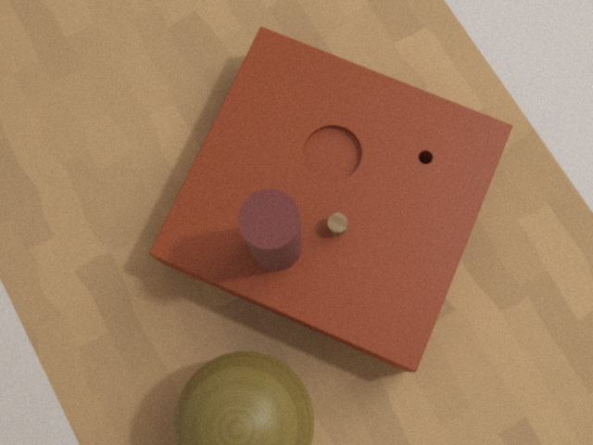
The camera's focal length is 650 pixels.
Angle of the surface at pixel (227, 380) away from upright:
53 deg
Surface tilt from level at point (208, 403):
30 deg
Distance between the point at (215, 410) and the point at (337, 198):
11.9 centimeters
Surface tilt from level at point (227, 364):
57 deg
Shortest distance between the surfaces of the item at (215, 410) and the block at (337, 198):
2.1 centimeters
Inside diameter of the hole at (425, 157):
0.7 centimeters
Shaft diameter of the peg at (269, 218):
2.5 centimeters
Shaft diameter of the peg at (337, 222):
1.0 centimeters
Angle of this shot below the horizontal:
78 deg
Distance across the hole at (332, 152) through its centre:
3.0 centimeters
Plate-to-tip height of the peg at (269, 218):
6.2 centimeters
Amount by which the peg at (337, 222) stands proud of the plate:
1.0 centimeters
